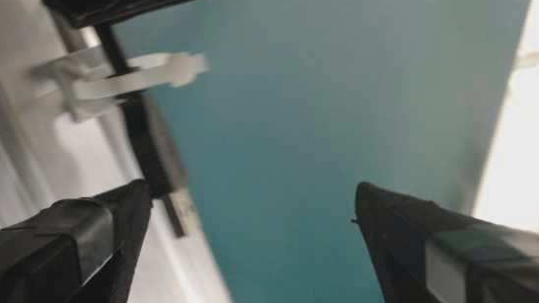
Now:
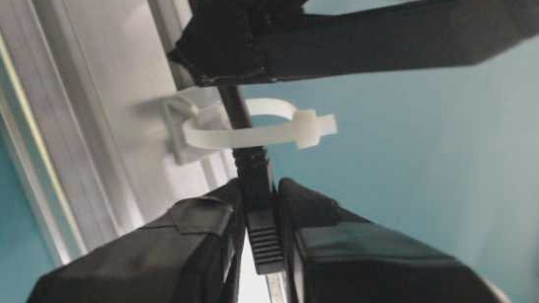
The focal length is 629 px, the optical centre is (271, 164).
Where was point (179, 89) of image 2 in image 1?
[69, 51]
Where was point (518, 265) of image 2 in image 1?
hidden
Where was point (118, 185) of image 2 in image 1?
[17, 146]
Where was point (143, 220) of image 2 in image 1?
[46, 179]
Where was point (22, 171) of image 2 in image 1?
out of view
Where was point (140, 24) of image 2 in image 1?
out of view
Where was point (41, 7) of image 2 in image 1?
out of view
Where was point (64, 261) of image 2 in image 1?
out of view
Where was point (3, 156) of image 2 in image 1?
out of view
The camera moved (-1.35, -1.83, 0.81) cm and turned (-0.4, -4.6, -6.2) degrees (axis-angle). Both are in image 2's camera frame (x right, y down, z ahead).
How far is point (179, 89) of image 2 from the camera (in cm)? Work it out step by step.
Same point in image 1: (69, 51)
Lens distortion: small
Without the rotation = (69, 51) rotated by (0.4, 4.6, 6.2) degrees = (136, 31)
Shift in y = 31 − 89 = -58 px
Pixels from centre = 31 − 164 = -133 px
Depth = (focal length × move down − pixels from centre × move ahead) / shift = (629 × (-1.83) − (-133) × 0.81) / (-58) = (-1151.07 − (-107.73)) / (-58) = -1043.34 / (-58) = 18.0 cm
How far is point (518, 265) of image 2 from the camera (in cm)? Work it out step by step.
Same point in image 1: hidden, so can't triangulate
Depth ≈ 33.4 cm
